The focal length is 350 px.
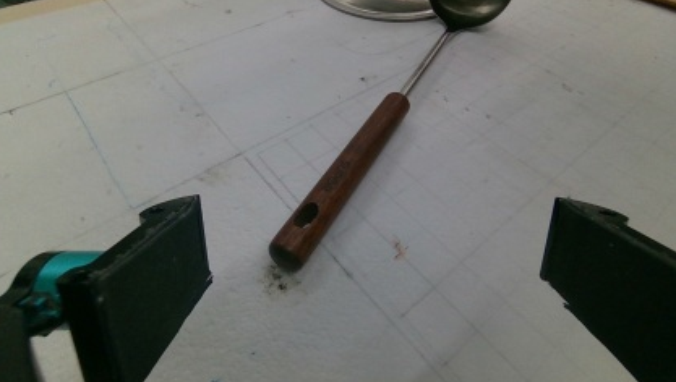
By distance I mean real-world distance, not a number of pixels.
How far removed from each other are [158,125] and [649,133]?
1.023ft

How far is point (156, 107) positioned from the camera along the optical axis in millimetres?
231

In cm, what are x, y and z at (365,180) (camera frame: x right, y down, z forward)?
(1.5, -0.6, 19.4)

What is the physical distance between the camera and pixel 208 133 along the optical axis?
0.216 m

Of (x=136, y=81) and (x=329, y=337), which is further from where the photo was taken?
(x=136, y=81)

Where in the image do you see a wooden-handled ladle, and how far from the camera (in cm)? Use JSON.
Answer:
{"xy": [339, 180], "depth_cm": 16.7}

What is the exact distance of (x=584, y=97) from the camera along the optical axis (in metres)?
0.245

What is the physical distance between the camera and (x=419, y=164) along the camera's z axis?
202 mm

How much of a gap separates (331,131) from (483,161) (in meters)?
0.092

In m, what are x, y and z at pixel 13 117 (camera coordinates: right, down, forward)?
(-0.206, -0.047, 0.222)

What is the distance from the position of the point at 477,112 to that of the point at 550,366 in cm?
15.5

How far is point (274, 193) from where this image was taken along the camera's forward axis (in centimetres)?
18.8

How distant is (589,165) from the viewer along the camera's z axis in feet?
0.669

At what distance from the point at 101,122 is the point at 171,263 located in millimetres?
194

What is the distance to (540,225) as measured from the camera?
178mm

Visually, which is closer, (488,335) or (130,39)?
(488,335)

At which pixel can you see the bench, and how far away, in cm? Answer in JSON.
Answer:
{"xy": [117, 118], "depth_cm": 22.3}

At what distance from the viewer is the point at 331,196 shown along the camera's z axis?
0.161m

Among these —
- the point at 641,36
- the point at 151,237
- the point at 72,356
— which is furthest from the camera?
the point at 641,36
